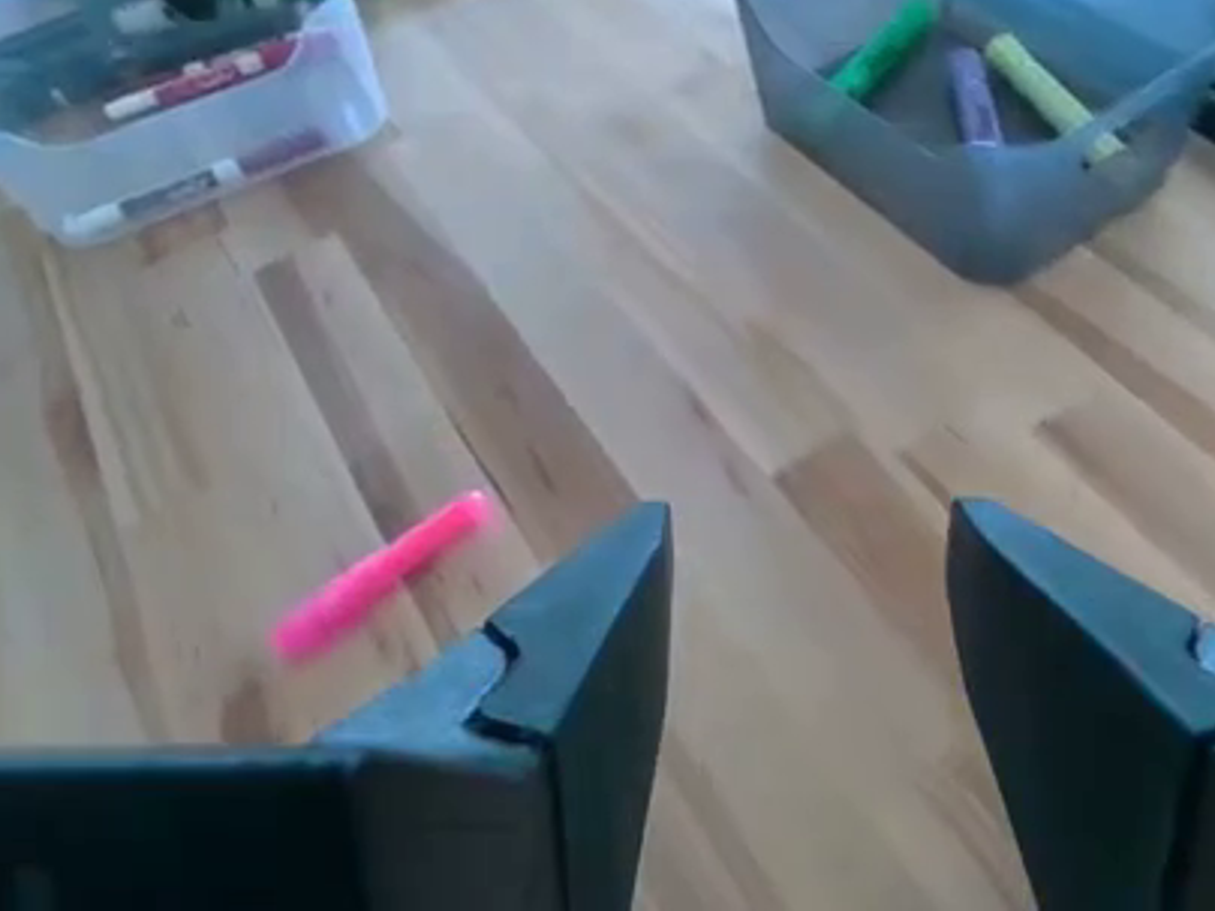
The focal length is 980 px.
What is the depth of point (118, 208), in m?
0.485
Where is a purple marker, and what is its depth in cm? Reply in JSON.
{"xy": [972, 103], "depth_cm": 46.3}
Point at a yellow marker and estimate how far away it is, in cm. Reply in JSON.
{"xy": [1005, 55], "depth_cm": 48.0}
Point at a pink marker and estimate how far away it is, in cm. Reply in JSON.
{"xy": [332, 611], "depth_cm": 34.7}
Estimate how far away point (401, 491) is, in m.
0.382
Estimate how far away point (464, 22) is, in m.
0.593
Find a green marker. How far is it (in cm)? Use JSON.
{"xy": [879, 55], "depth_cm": 49.9}
